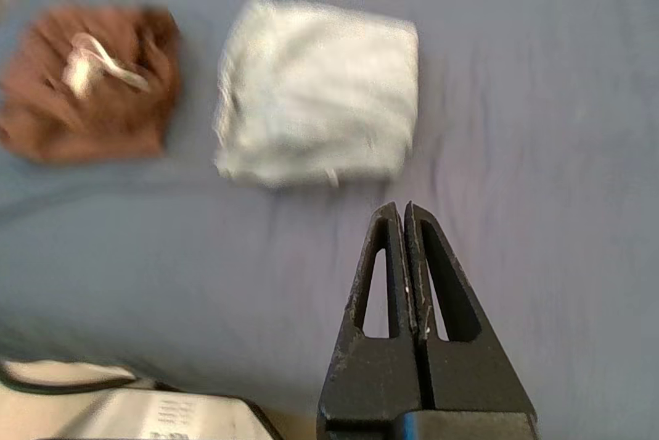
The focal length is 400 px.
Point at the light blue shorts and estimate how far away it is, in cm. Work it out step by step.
Location: (319, 92)
Opposite edges: (218, 88), (417, 106)
Apparent size = sqrt((417 - 218)^2 + (106 - 88)^2) = 200 px
Real size: about 25.6 cm
Depth = focal length * real size / apparent size = 400 * 25.6 / 200 = 51.2 cm
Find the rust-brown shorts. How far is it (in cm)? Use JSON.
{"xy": [87, 86], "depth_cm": 51.0}
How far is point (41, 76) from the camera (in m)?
0.514
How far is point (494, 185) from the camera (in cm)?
51.5
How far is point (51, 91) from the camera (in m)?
0.504
